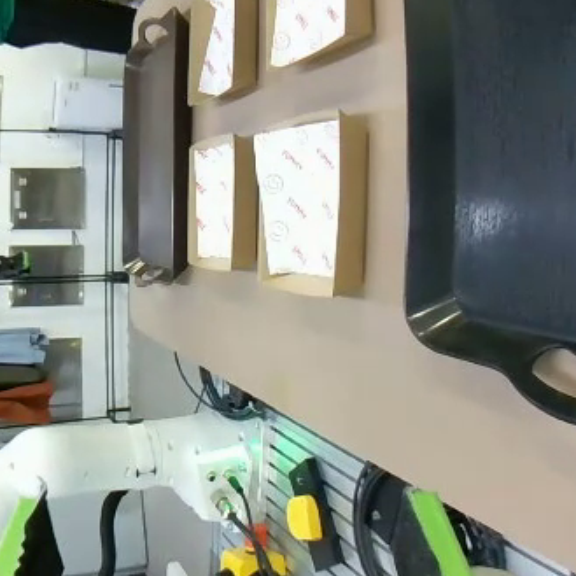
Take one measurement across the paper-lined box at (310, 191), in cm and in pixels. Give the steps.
True size ≈ 14.7 cm
Opposite edges: (310, 118), (310, 295)
Size in the image = 295 − 118 = 177 px
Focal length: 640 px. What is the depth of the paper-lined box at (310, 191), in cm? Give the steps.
Depth = focal length × true size ÷ size in the image = 640 × 14.7 ÷ 177 = 53.2 cm
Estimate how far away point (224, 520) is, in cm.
100.1
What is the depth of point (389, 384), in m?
0.46
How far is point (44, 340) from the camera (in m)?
4.05
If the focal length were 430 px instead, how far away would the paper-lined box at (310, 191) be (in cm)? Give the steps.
Depth = focal length × true size ÷ size in the image = 430 × 14.7 ÷ 177 = 35.7 cm
